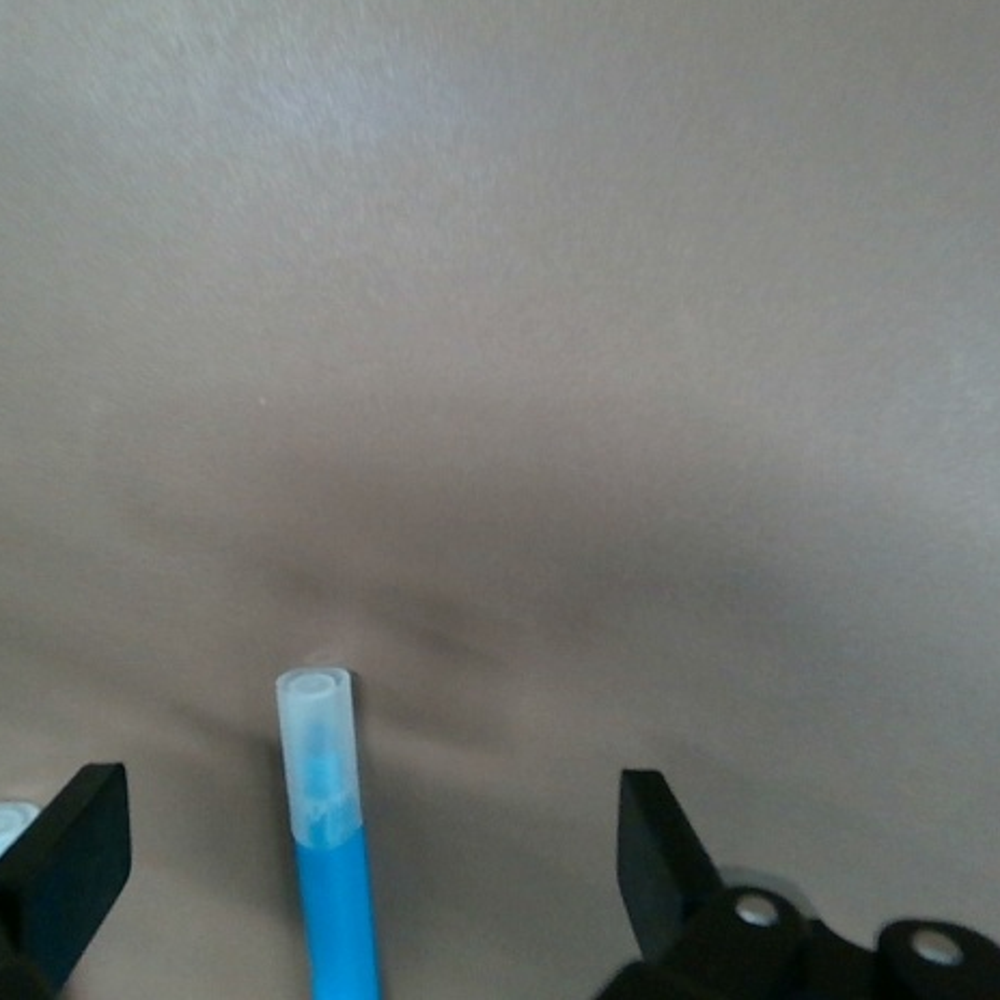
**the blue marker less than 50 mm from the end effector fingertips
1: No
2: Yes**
2

